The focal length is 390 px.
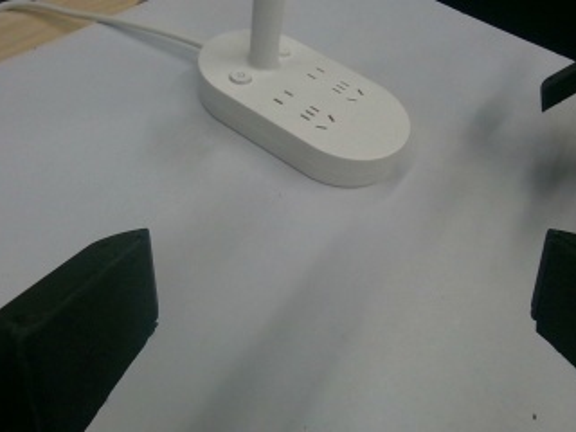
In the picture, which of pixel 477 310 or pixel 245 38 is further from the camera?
pixel 245 38

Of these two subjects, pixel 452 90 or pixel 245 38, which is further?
pixel 452 90

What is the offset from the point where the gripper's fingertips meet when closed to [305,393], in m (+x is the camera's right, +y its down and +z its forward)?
(-0.006, 0.085, 0.091)

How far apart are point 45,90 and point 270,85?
0.561 feet

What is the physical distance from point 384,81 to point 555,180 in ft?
0.576

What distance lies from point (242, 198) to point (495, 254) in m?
0.183

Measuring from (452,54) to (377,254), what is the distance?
282 millimetres

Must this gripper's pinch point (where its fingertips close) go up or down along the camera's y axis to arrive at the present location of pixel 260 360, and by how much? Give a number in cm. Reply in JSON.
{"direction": "down", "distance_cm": 7.0}

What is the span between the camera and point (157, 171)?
273 millimetres

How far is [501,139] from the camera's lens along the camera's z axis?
343 mm

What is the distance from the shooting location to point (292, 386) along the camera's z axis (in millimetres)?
205

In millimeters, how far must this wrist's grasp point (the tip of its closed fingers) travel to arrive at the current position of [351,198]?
172

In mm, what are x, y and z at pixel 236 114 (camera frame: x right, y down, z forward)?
(-37, -75, 290)

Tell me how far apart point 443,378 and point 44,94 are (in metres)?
0.339

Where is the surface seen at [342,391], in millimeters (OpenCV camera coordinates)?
(29, 93, 206)

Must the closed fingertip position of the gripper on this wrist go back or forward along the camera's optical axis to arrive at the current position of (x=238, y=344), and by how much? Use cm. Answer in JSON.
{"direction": "forward", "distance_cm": 10.1}

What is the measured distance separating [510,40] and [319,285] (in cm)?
41.1

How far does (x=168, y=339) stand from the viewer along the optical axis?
8.30 inches

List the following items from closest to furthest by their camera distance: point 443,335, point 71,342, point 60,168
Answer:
point 71,342, point 443,335, point 60,168

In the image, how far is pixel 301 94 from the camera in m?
0.294

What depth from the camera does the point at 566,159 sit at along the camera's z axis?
340mm

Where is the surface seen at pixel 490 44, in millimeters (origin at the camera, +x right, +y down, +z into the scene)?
(236, -200, 440)

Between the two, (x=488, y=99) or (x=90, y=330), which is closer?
(x=90, y=330)

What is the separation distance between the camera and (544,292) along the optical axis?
0.081m

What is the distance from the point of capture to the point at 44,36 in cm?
37.6

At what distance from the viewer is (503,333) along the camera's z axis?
23.6 cm

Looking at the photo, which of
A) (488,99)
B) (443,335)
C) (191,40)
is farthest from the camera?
(488,99)
